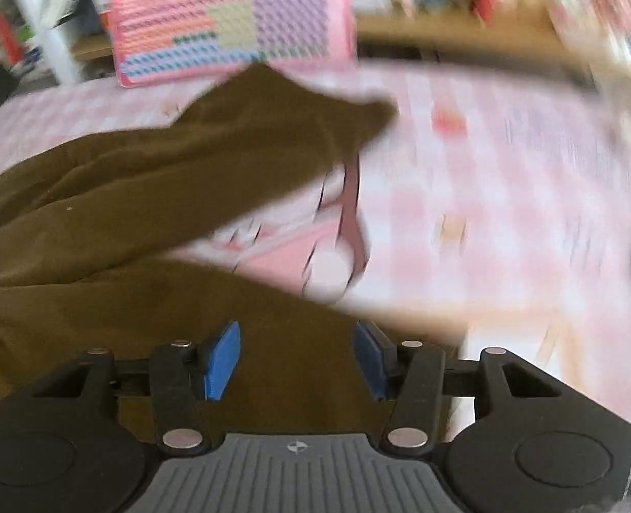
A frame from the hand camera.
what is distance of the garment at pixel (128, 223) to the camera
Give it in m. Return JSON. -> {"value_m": 0.266}
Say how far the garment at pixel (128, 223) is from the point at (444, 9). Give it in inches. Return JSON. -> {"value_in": 18.5}
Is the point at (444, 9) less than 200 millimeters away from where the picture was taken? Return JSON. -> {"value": false}
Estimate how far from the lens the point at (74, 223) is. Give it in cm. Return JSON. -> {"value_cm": 25.9}
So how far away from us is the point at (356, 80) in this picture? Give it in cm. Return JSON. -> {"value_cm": 39.2}
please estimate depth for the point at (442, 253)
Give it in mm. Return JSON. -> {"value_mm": 264}
